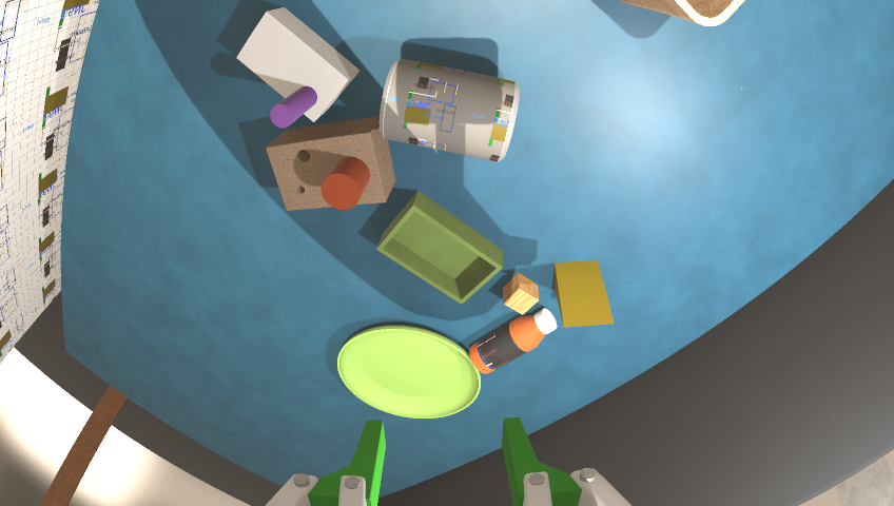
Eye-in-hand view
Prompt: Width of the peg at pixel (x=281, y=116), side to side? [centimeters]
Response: Approx. 2.1 centimetres.

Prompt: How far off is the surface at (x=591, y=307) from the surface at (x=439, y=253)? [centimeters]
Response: Approx. 18.3 centimetres.

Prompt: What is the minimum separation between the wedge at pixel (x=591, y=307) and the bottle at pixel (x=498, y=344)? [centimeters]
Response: Approx. 2.6 centimetres.

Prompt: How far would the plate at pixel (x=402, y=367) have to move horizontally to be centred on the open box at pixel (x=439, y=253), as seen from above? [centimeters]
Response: Approx. 23.4 centimetres.

